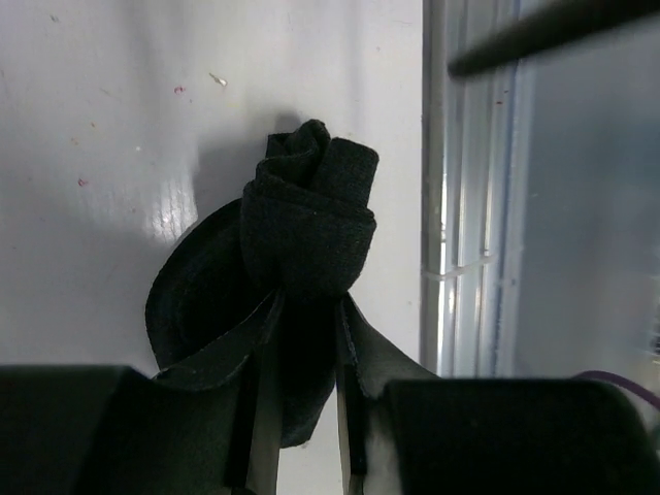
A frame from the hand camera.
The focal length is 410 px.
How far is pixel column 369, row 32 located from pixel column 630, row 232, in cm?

Roughly 41.5cm.

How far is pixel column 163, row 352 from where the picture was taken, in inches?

The camera is 5.1in from pixel column 163, row 352.

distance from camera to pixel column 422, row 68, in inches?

7.9in from the camera.

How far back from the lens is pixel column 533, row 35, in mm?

Somewhere near 72mm.

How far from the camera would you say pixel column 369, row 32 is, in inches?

About 6.9in from the camera.

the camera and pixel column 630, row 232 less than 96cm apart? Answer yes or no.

yes

